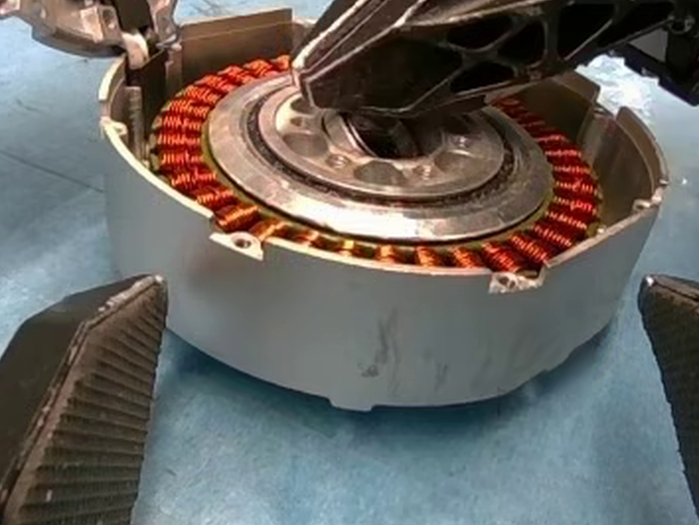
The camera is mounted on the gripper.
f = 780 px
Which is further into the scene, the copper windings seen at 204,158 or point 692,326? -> copper windings seen at 204,158
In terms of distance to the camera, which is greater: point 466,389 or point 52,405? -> point 466,389
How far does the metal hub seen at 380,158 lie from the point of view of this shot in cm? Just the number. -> 12.7
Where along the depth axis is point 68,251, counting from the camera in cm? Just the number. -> 14.0
